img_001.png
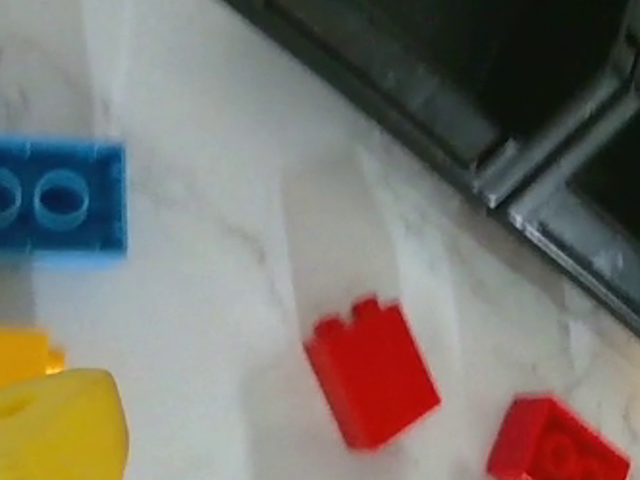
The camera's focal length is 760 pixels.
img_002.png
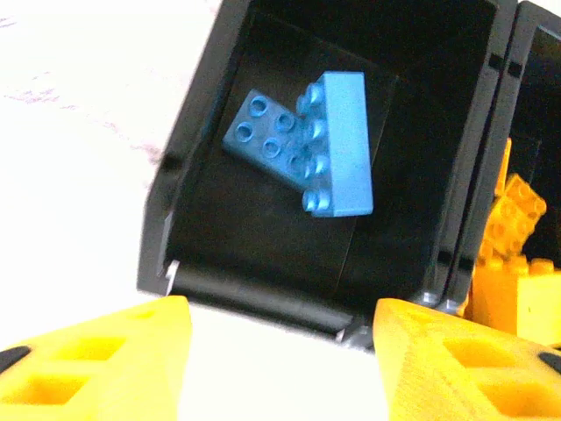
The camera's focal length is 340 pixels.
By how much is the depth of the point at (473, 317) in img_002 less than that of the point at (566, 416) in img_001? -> 67 millimeters
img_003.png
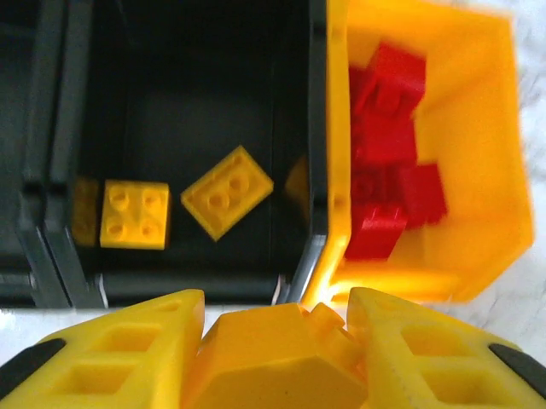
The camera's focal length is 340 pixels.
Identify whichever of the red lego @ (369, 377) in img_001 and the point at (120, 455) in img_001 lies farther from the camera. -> The red lego @ (369, 377) in img_001
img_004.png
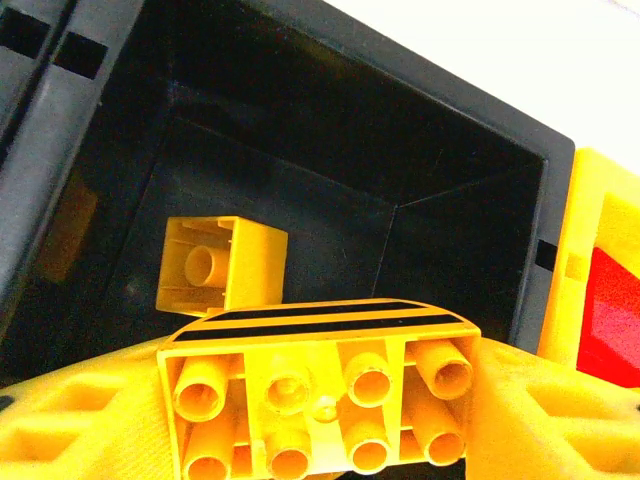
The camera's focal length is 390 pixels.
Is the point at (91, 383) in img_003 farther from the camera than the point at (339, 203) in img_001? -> No
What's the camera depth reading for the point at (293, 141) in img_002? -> Roughly 185 millimeters
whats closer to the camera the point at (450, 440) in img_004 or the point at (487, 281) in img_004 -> The point at (450, 440) in img_004
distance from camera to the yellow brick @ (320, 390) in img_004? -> Roughly 78 millimeters
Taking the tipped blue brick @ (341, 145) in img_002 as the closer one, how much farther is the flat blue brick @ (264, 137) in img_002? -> Roughly 30 millimeters
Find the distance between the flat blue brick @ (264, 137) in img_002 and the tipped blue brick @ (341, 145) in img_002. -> Roughly 48 millimeters
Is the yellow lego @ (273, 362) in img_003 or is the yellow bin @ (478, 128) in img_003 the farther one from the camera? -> The yellow bin
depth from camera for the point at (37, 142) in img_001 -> Roughly 200 millimeters
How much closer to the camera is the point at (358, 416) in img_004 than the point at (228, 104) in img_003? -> 152 millimeters
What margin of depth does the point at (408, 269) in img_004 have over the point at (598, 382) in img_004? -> Roughly 78 millimeters
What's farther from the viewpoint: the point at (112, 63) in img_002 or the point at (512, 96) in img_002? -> The point at (112, 63) in img_002
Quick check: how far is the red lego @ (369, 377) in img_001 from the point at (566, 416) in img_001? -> Roughly 79 millimeters
